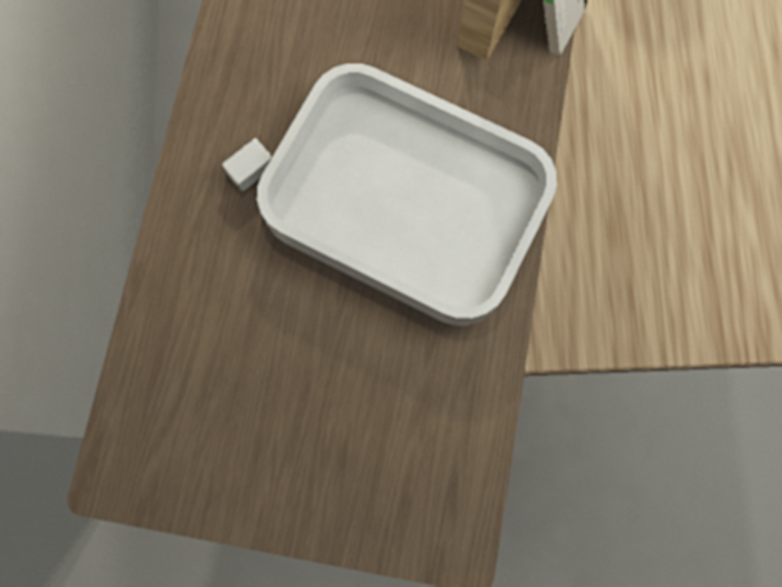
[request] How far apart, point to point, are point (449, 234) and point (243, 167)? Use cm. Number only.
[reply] 19
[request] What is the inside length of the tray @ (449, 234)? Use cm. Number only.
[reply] 22
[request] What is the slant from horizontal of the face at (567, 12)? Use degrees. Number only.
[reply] 73
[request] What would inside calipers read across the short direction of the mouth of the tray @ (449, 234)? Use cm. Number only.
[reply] 16
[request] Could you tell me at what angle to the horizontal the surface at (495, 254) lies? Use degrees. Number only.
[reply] 0
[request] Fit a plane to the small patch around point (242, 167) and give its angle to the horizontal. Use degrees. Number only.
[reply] 1
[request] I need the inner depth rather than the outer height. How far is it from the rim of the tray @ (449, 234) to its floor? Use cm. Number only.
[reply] 3
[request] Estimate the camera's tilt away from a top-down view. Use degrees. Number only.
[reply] 13
